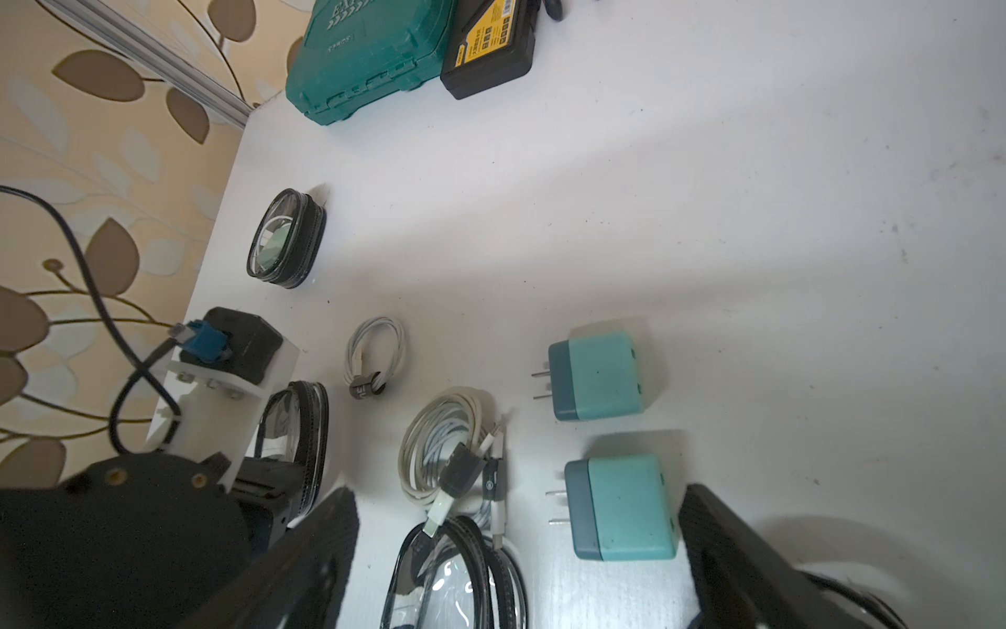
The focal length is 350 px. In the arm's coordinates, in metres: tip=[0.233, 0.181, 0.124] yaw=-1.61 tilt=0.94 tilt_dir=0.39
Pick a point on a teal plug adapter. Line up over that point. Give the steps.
Teal plug adapter: pixel (592, 363)
Going straight down, the gripper lands at: (608, 485)
Offset right in the picture ≈ -0.002 m
Offset up in the picture ≈ 0.055 m
Picture right, in the arm's axes = (cos(yaw), sin(yaw)) = (cos(-1.61), sin(-1.61)) = (-0.039, -0.999)
Picture up, in the arm's axes = (-sin(yaw), cos(yaw)) = (0.999, -0.039)
Move = offset right × picture right + offset up × picture up = -0.002 × (-0.039, -0.999) + 0.055 × (0.999, -0.039) = (0.055, 0.000) m
Goal = tip + move = (0.233, 0.181) + (0.055, 0.000) = (0.288, 0.181) m
Length of the move = √(0.055² + 0.000²) = 0.055 m
Lined up to begin with (within 0.02 m)? 0.055 ≥ 0.02, so no
